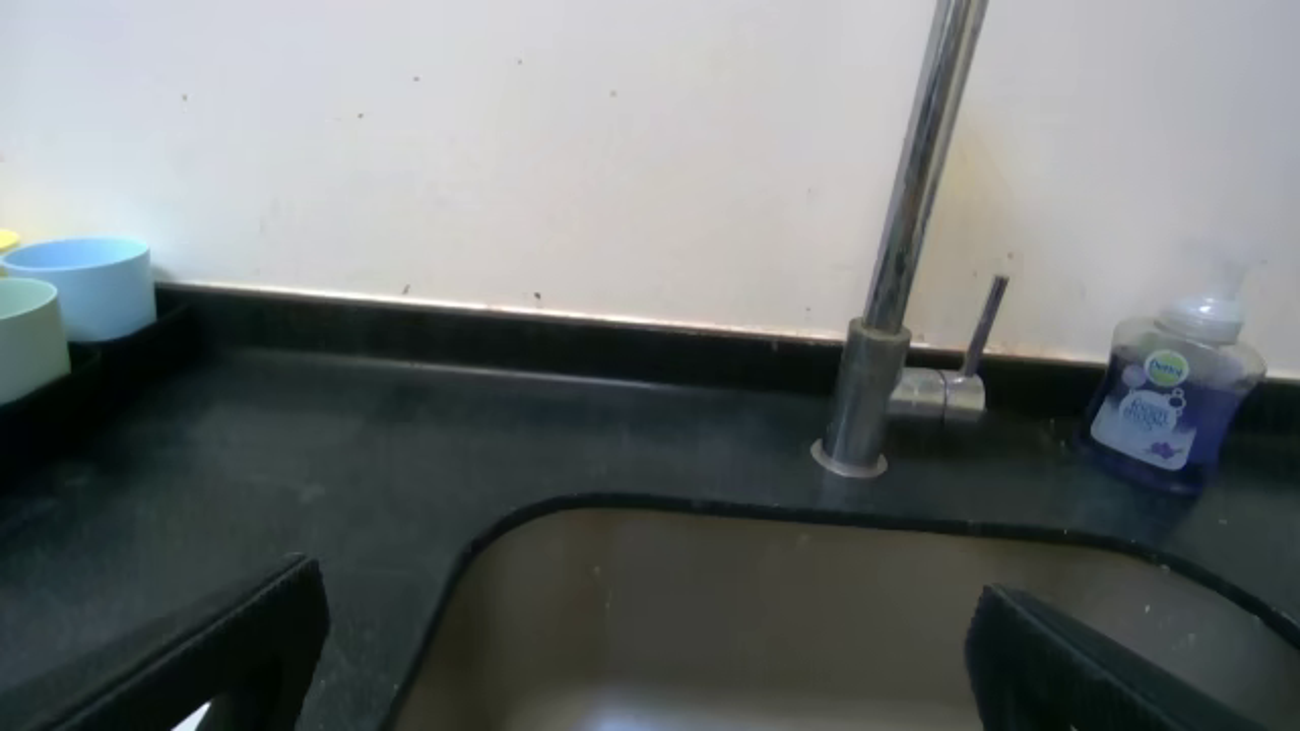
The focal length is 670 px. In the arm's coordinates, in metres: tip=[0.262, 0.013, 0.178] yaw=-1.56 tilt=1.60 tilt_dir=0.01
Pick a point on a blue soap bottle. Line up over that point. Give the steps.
Blue soap bottle: at (1168, 399)
Spot straight below the gripper: below the picture
Gap right in the picture: about 0.321 m
Gap up in the picture: about 0.290 m
Picture right, in the arm's axes = (cos(yaw), sin(yaw)) = (cos(-1.56), sin(-1.56)) = (0.011, -1.000)
Picture up, in the arm's axes = (-sin(yaw), cos(yaw)) = (1.000, 0.011)
Move = gap right * picture right + gap up * picture up = 0.321 * (0.011, -1.000) + 0.290 * (1.000, 0.011) = (0.294, -0.318) m
Target = tip + move = (0.262, 0.013) + (0.294, -0.318) = (0.556, -0.305) m
Distance to move = sqrt(0.294^2 + (-0.318)^2) = 0.433 m
Lined up already (within 0.02 m)? 0.433 >= 0.02, so no
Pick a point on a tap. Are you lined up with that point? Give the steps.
Tap: at (904, 244)
Spot straight below the gripper: below the picture
Gap right in the picture: about 0.141 m
Gap up in the picture: about 0.298 m
Picture right, in the arm's axes = (cos(yaw), sin(yaw)) = (cos(-1.56), sin(-1.56)) = (0.011, -1.000)
Picture up, in the arm's axes = (-sin(yaw), cos(yaw)) = (1.000, 0.011)
Move = gap right * picture right + gap up * picture up = 0.141 * (0.011, -1.000) + 0.298 * (1.000, 0.011) = (0.300, -0.138) m
Target = tip + move = (0.262, 0.013) + (0.300, -0.138) = (0.562, -0.125) m
Distance to move = sqrt(0.300^2 + (-0.138)^2) = 0.330 m
Lined up (within 0.02 m)? 0.330 >= 0.02, so no
